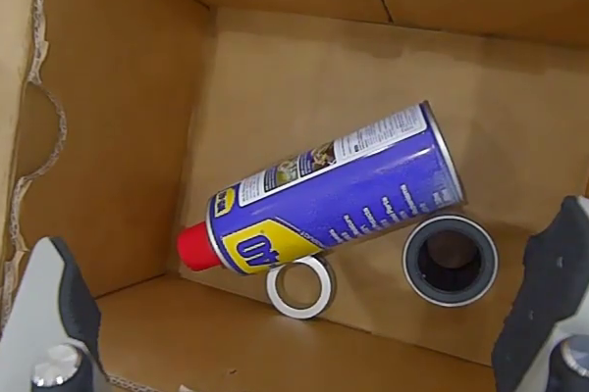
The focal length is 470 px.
Question: To drag the grey-black roll at (x=448, y=259) toward the middle of the image, which side of it do you hold, right or left?
[A] right [B] left
Answer: [B] left

Question: If this photo were printed on thin paper and held up to a light, would the grey-black roll at (x=448, y=259) look to the right or left of the small white tape roll at (x=301, y=288) when seen from the back?
[A] left [B] right
Answer: [A] left

